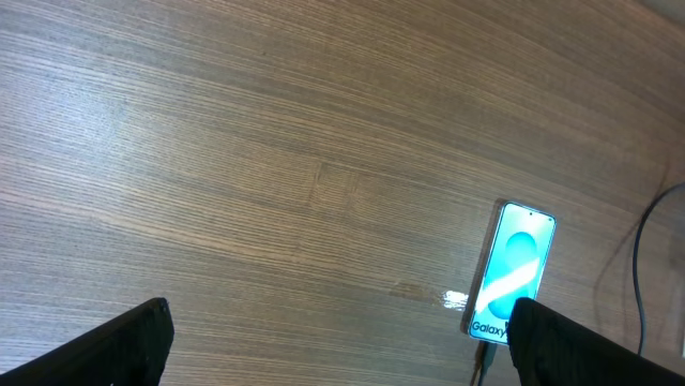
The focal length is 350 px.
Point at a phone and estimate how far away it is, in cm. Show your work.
Position in the image: (524, 231)
Opposite edges: (492, 341), (531, 208)
Size in the image = √((531 - 492)² + (341 - 208)²) = 139 px
Physical size ≈ 14.6 cm
Depth = focal length · physical size / size in the image = 350 · 14.6 / 139 = 36.8 cm
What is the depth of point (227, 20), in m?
0.291
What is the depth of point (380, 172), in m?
0.330
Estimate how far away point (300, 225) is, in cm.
31.3
